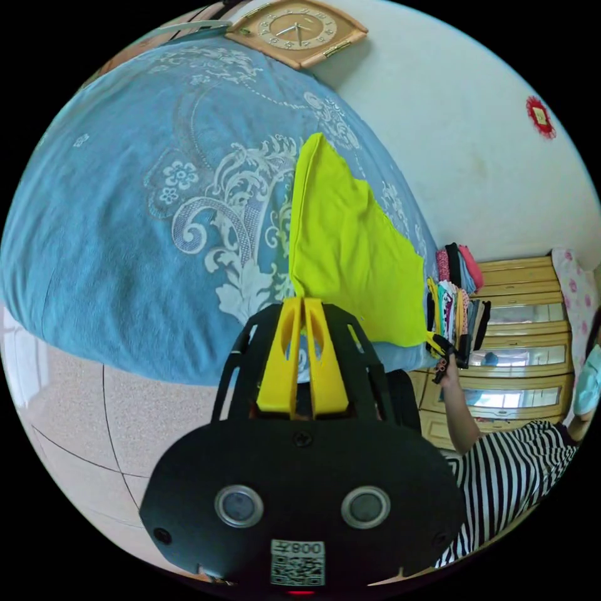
- Taking the spot at pixel <231, 427> as the reference, how far behind it is the spot at pixel <456, 278> in depth? Use a full sentence.
- The spot at pixel <456, 278> is farther from the camera than the spot at pixel <231, 427> by 99.3cm.
- Taking the spot at pixel <158, 280> as the reference, how far behind it is the spot at pixel <344, 235> in depth? Use a full sentence.
- The spot at pixel <344, 235> is farther from the camera than the spot at pixel <158, 280> by 16.3cm.
- Taking the spot at pixel <219, 198> as the reference, how far behind it is the spot at pixel <311, 153> in depth? Use a full sentence.
- The spot at pixel <311, 153> is farther from the camera than the spot at pixel <219, 198> by 7.8cm.
- Tell me the distance between the camera and the spot at pixel <216, 252>. Use a full sentence.
- The z-distance from the camera to the spot at pixel <216, 252> is 16.5cm.
- Could you tell me how far apart the spot at pixel <311, 153> and the spot at pixel <231, 427> really are? Use a full sentence.
- Between the spot at pixel <311, 153> and the spot at pixel <231, 427>, the distance is 36.9cm.
- Report the point-to-point distance between the spot at pixel <216, 252> and the spot at pixel <456, 278>. Use a full sentence.
- The straight-line distance between the spot at pixel <216, 252> and the spot at pixel <456, 278> is 155.4cm.
